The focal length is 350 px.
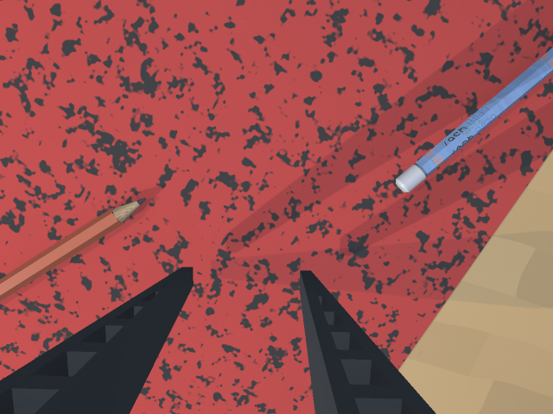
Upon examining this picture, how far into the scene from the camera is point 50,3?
12.8cm

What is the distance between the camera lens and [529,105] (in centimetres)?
13.4

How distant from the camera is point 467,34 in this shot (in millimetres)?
130

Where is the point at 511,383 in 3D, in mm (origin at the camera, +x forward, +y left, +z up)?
(155, -103, -77)

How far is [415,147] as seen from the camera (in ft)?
0.449

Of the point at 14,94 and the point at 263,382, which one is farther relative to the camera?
the point at 263,382

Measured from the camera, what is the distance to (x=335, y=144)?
13.7 cm

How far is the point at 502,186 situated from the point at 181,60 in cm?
13.3

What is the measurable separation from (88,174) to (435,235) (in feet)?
0.459

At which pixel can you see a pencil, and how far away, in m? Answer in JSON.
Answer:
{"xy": [66, 248], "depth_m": 0.137}

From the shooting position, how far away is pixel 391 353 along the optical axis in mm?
152

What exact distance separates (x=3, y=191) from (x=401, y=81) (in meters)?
0.160

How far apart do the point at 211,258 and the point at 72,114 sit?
0.076 metres

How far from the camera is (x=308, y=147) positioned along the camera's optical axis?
0.449 ft

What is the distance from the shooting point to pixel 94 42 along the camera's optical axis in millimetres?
130

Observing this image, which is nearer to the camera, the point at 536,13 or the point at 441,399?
the point at 536,13

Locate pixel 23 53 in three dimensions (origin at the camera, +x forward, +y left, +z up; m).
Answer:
(0.131, 0.093, 0.057)
